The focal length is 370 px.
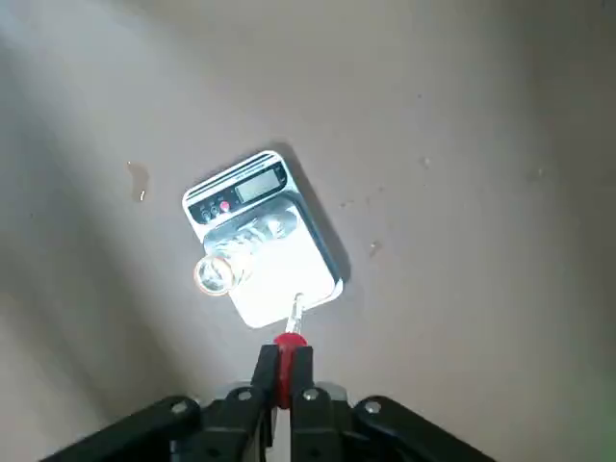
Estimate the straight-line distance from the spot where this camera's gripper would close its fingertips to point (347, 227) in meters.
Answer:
0.329

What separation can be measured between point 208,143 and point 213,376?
13.60 inches

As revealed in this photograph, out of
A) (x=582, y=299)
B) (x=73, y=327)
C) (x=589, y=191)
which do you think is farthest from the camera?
(x=73, y=327)

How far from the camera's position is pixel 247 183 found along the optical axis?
46.0 centimetres

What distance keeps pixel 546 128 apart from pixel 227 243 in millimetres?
390

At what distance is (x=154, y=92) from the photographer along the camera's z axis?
1.543 feet

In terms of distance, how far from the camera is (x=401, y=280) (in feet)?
1.577

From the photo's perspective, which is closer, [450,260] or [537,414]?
[450,260]

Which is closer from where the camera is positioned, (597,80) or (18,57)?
(597,80)

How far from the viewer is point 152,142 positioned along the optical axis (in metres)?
0.487

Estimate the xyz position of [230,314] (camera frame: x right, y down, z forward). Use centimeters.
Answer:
(-11.3, 11.7, 53.3)

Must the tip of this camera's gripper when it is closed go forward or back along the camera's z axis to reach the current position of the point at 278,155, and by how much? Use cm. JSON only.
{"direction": "forward", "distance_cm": 29.1}

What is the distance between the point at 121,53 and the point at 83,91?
76 mm

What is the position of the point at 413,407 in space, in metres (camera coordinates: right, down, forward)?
(0.148, 0.248, 0.525)

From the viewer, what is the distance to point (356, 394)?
21.01 inches

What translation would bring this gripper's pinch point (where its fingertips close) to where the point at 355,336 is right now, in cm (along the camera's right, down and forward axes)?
(7.2, 8.8, 35.5)

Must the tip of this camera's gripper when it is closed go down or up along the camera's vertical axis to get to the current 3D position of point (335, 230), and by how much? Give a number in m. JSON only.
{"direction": "up", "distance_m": 0.057}

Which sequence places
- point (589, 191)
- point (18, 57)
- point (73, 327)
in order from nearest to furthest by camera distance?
point (589, 191)
point (18, 57)
point (73, 327)

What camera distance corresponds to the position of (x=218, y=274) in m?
0.370

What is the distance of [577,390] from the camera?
0.481 m

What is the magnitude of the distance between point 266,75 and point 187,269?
0.919ft

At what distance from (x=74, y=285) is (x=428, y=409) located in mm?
554

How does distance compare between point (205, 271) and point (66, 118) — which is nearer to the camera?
point (205, 271)

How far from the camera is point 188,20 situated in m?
0.442

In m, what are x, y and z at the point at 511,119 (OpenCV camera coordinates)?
(0.226, -0.126, 0.414)

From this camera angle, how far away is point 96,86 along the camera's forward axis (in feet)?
1.574

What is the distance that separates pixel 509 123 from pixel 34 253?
677mm
